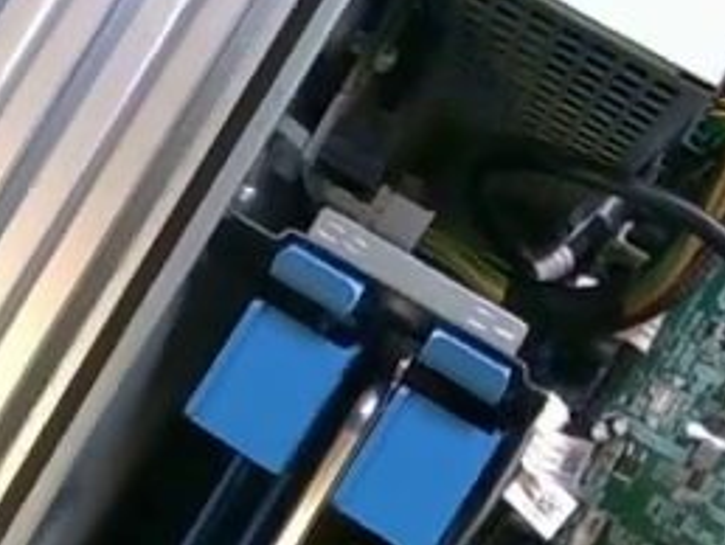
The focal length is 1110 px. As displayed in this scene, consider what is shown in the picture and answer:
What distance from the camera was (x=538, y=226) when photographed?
1.113 ft

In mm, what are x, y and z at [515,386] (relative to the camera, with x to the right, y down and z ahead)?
(28, 21, 205)

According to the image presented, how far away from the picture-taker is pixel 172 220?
196 mm

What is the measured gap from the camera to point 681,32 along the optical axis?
0.668 ft

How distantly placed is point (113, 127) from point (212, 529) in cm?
19.3

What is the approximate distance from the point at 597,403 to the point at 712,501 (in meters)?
0.073

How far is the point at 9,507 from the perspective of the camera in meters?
0.188

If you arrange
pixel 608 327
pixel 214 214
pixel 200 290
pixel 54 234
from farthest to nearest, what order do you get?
pixel 54 234, pixel 608 327, pixel 200 290, pixel 214 214

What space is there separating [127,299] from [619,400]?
19.3 cm

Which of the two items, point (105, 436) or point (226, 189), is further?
point (105, 436)

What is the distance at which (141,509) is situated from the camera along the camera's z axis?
0.855 feet

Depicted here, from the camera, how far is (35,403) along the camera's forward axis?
1.202 ft

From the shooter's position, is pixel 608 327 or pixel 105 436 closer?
pixel 105 436

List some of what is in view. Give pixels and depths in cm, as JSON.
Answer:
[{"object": "disk", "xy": [293, 535], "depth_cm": 20.6}]

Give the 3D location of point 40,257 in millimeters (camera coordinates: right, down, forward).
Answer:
(-109, -5, 370)

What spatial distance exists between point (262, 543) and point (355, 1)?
10.6 centimetres

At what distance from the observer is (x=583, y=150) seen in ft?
0.870

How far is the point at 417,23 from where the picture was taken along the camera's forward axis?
236mm
